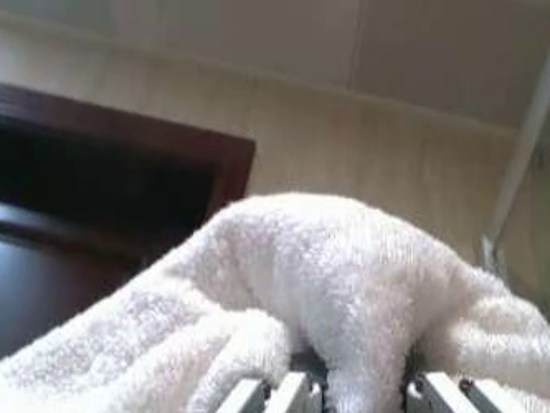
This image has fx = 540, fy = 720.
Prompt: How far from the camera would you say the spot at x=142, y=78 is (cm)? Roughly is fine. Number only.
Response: 141

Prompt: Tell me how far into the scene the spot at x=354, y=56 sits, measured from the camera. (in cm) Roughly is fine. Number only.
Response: 137

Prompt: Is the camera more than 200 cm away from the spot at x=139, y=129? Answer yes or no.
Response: No

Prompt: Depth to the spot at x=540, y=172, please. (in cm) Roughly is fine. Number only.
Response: 96

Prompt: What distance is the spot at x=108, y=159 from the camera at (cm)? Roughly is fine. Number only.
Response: 124

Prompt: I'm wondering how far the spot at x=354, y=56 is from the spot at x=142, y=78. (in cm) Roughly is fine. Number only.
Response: 55

